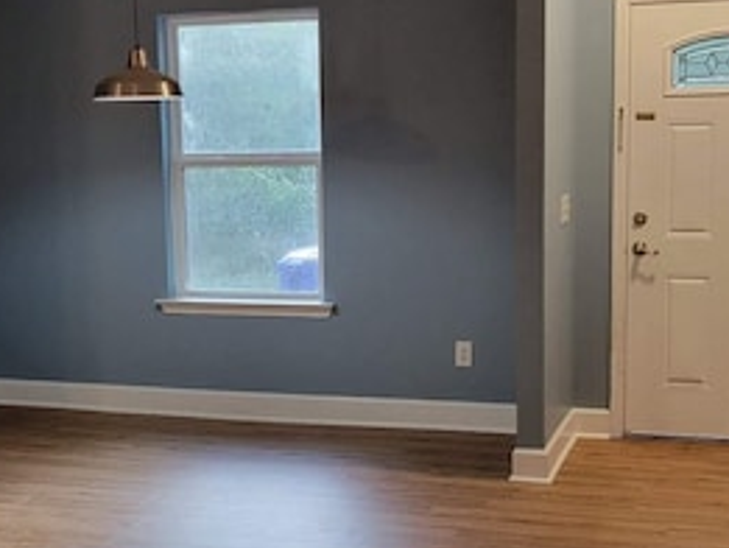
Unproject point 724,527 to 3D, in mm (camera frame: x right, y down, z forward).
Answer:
(1320, 927, 4453)

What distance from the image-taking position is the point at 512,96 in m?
5.63

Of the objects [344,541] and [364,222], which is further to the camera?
[364,222]

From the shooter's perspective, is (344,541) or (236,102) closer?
(344,541)

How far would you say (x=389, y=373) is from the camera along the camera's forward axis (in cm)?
601

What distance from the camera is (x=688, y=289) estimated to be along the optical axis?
557cm

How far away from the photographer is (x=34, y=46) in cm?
640

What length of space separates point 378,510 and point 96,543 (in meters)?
1.07

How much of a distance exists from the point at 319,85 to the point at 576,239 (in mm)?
1444

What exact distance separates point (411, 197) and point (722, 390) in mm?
1692

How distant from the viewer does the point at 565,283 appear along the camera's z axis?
5.48 meters

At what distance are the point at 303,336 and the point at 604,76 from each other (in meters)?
1.93

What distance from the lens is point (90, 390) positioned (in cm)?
653

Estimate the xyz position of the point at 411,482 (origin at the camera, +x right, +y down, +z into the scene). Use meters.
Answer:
(0.20, 0.87, 5.07)

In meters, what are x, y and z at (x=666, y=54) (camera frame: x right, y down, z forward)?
(1.33, -0.97, 5.46)

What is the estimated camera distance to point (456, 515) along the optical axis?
15.2 ft

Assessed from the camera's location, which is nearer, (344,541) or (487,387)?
(344,541)

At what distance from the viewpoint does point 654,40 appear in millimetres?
5460

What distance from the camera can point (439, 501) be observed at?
15.8 ft

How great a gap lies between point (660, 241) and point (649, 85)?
0.70m

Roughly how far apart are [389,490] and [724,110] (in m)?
2.24
